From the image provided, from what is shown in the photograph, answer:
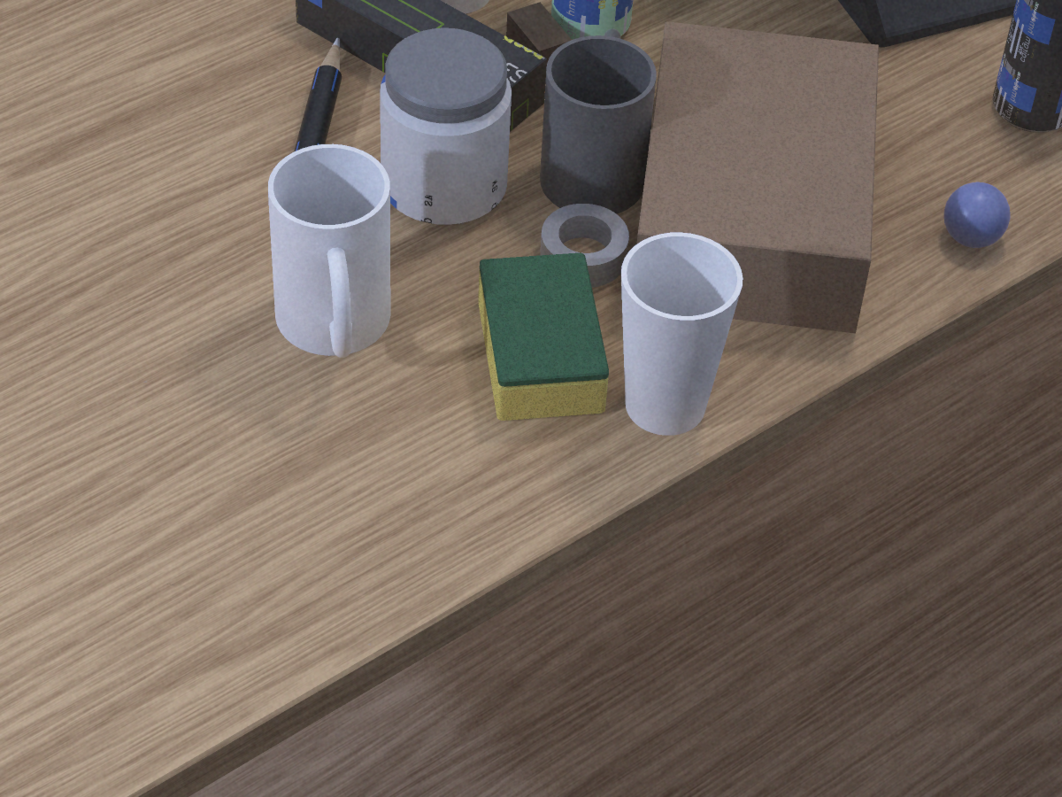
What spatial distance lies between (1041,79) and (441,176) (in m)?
0.39

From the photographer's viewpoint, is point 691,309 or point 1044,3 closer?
point 691,309

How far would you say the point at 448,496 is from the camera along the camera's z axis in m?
1.31

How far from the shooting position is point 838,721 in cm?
203.1

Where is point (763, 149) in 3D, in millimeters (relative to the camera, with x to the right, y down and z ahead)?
(138, -148, 1414)

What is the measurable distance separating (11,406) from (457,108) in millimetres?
306

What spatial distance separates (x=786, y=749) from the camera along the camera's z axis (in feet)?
6.59

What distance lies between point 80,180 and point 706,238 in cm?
40.9

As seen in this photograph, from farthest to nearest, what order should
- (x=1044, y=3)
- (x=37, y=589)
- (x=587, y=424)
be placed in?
(x=1044, y=3) → (x=587, y=424) → (x=37, y=589)

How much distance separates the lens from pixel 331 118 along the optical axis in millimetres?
1495

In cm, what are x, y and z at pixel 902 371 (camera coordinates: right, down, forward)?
(22.1, -1.6, 141.9)

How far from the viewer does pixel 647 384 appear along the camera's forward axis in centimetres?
131.4

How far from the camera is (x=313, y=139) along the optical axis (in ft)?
4.82

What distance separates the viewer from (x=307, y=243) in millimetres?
1309

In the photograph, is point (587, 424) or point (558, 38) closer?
point (587, 424)

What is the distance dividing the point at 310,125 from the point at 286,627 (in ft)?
1.21

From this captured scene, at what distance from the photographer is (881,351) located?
1.40 meters

